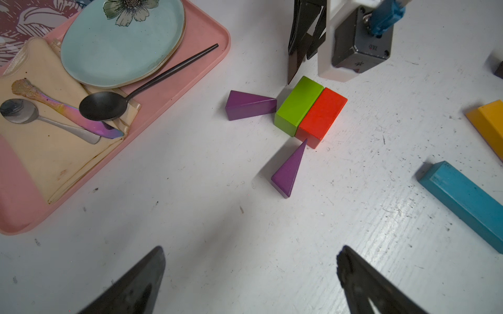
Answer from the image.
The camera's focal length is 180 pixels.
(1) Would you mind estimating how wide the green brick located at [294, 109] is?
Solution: 2.9cm
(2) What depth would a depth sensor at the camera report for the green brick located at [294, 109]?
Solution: 20.5cm
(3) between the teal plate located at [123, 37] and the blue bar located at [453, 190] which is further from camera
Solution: the teal plate
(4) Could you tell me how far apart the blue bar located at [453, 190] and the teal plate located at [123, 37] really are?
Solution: 48.0cm
